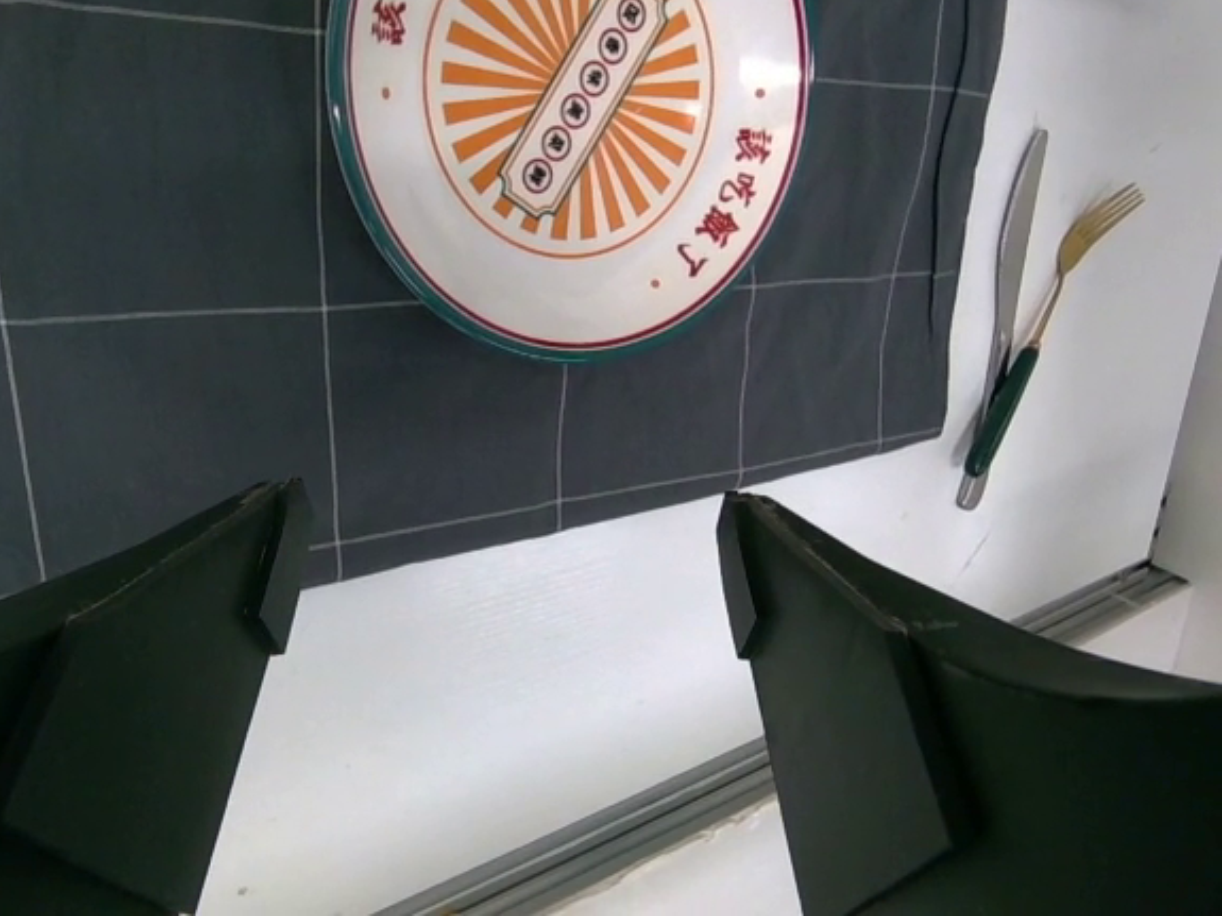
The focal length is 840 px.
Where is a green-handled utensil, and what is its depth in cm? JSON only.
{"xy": [1101, 219], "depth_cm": 49.4}
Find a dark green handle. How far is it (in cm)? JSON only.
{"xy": [997, 421], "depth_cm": 48.6}
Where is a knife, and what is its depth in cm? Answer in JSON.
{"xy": [1016, 230], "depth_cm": 46.0}
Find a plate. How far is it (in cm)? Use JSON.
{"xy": [572, 77], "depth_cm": 30.8}
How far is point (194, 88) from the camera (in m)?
0.254
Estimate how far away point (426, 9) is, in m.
0.275
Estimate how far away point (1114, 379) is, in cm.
55.7
